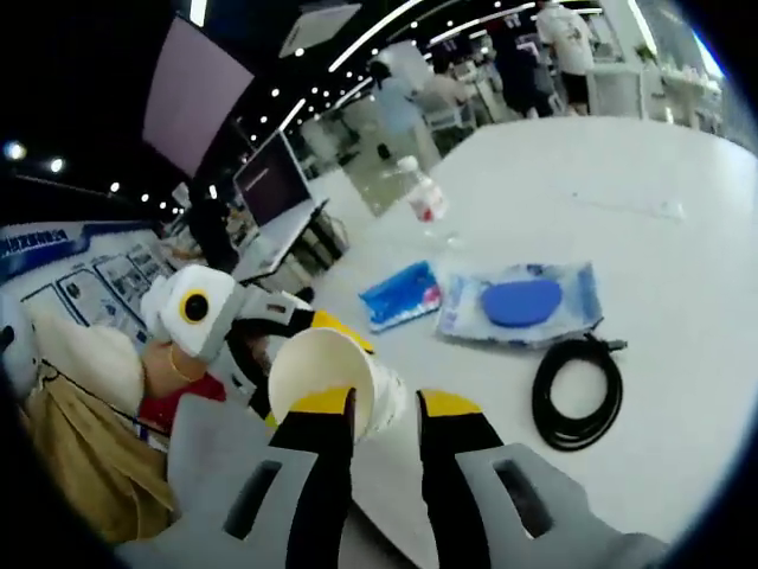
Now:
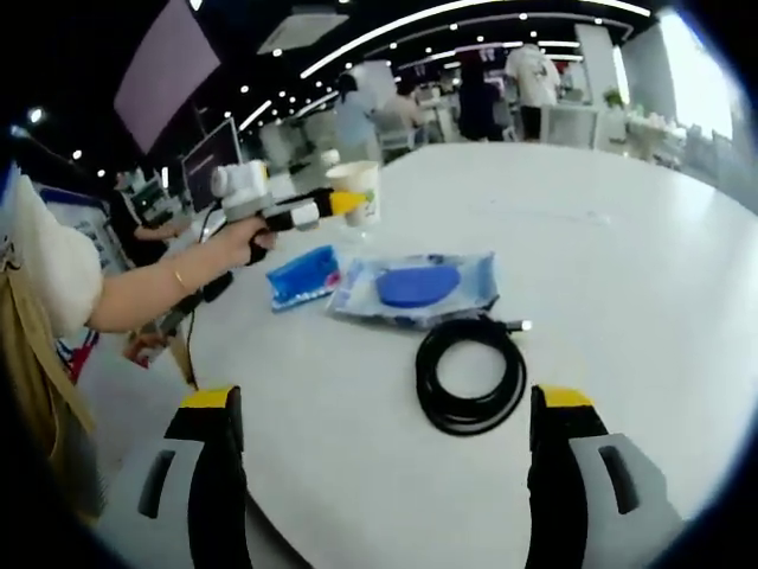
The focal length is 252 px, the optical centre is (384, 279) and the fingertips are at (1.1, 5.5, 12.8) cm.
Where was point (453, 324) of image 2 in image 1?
[563, 345]
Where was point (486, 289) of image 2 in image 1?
[590, 308]
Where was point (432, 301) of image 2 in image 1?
[540, 321]
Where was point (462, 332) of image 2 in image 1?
[570, 352]
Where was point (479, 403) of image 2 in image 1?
[585, 422]
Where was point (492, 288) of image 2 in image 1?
[596, 307]
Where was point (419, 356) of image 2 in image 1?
[537, 380]
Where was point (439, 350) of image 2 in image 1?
[553, 372]
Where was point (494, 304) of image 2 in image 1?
[598, 324]
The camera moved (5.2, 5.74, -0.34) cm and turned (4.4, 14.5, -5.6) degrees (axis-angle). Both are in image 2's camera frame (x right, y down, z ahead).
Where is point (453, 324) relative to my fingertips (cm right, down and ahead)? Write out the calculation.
Match in image 1: (563, 345)
Lens distortion: too large to triangulate
Depth ≈ 24.3 cm
Right of the camera ≈ 6.9 cm
Down from the camera ≈ 4.5 cm
From the fingertips = (right, down, depth) − fingertips = (6.9, 4.5, 24.3) − (1.1, 5.5, 12.8) = (5.8, -1.0, 11.5) cm
Between the fingers? no
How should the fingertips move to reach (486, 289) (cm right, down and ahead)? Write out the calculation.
Match in image 1: (590, 308)
Lens distortion: too large to triangulate
Depth ≈ 24.8 cm
Right of the camera ≈ 10.7 cm
Down from the camera ≈ 1.1 cm
From the fingertips = (right, down, depth) − fingertips = (10.7, 1.1, 24.8) − (1.1, 5.5, 12.8) = (9.6, -4.4, 12.0) cm
Between the fingers? no
